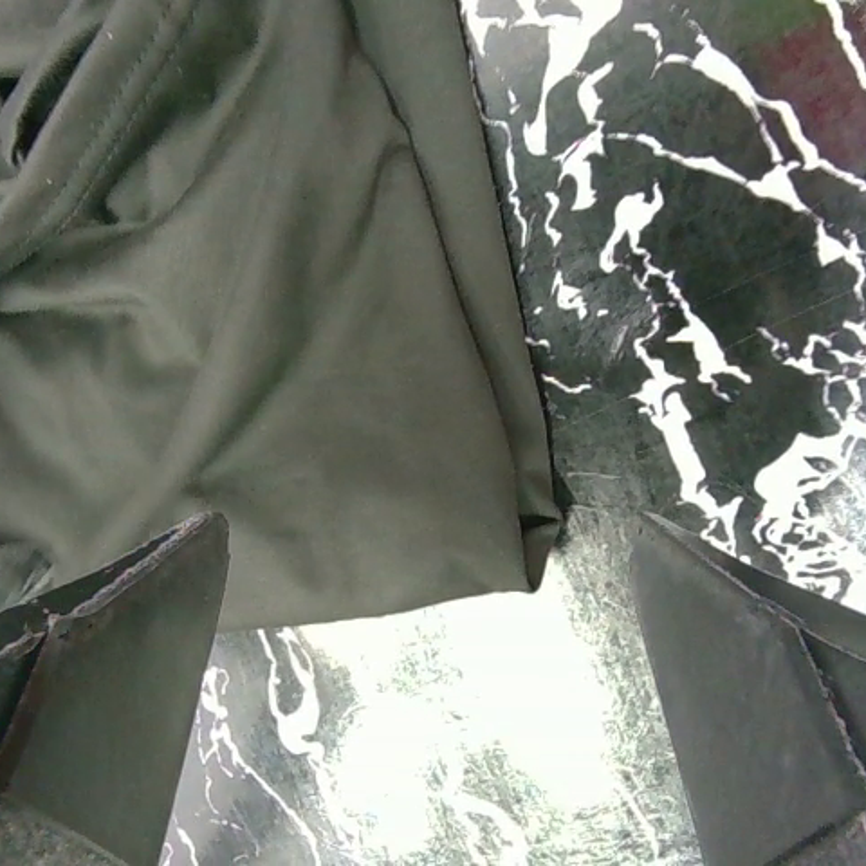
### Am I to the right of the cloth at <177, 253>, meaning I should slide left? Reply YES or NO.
YES

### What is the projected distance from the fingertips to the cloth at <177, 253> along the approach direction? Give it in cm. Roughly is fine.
10 cm

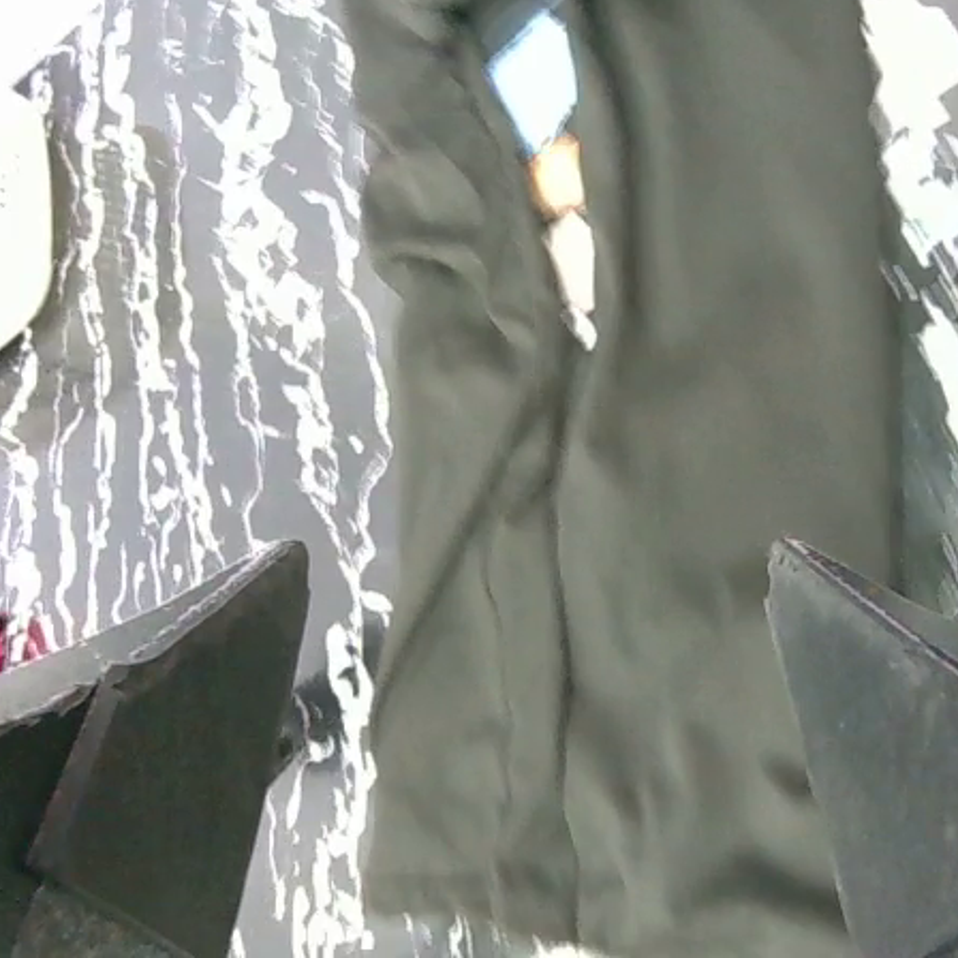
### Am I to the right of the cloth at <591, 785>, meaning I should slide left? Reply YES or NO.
NO

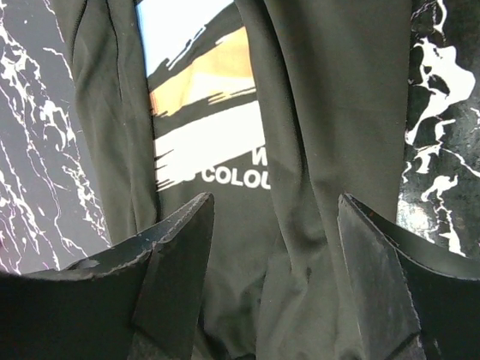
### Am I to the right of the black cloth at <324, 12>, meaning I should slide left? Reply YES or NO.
NO

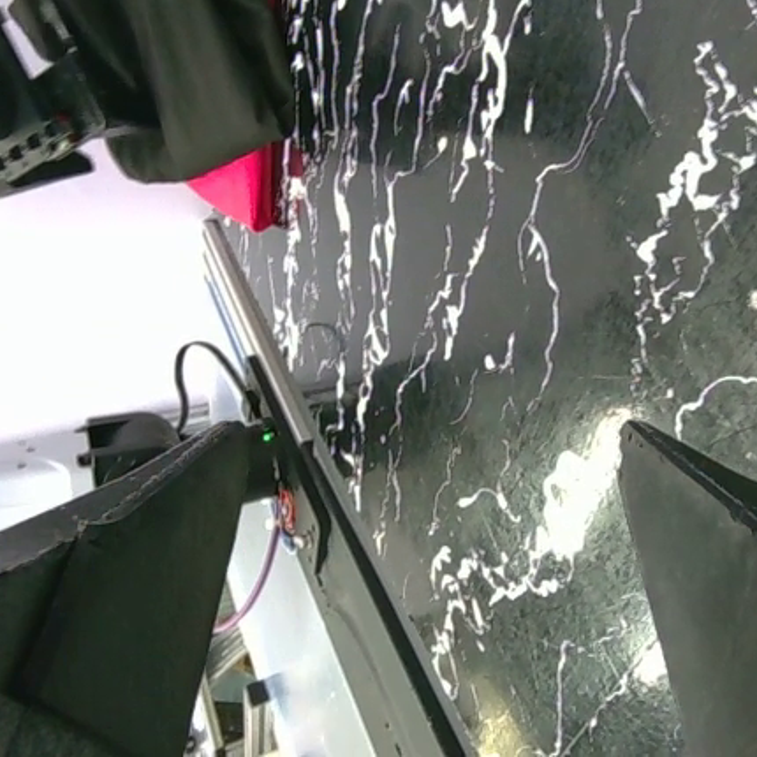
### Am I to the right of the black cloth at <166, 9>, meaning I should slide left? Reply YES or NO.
YES

